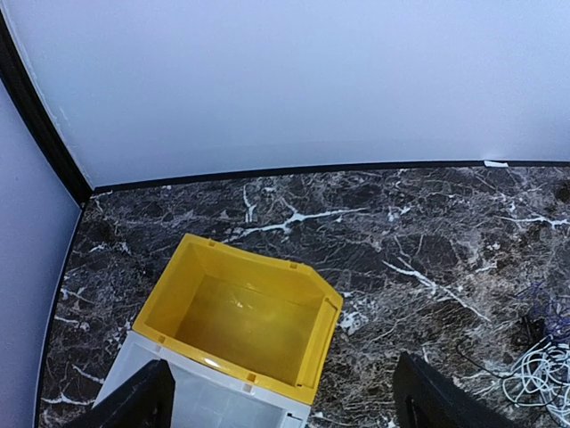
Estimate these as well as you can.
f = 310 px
the depth at pixel (254, 407)?
27.3 centimetres
I'm trying to tell which is farther from the camera, pixel (169, 275) or pixel (36, 224).
Pixel (36, 224)
Okay, the back yellow bin @ (240, 319) versus pixel (153, 168): which one's closer to the camera?
The back yellow bin @ (240, 319)
Would you say pixel (526, 321) lies more than 70 centimetres from where the camera is?
Nope
How far away does pixel (467, 349) sit from the point where this was shot?
29.6 centimetres
Quick one: depth of pixel (289, 337)?
32.3 centimetres
